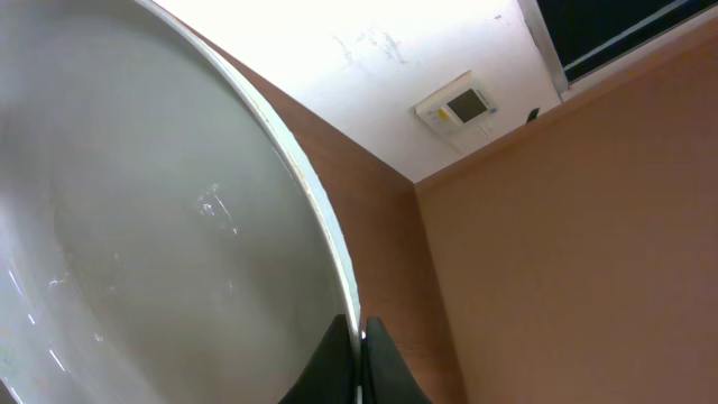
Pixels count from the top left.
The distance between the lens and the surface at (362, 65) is 605 millimeters.
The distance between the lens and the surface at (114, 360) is 146 millimeters.
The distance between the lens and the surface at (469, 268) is 754 millimeters.
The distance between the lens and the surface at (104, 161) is 131 millimeters.
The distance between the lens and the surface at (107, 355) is 147 millimeters.
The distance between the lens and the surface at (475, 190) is 805 millimeters.
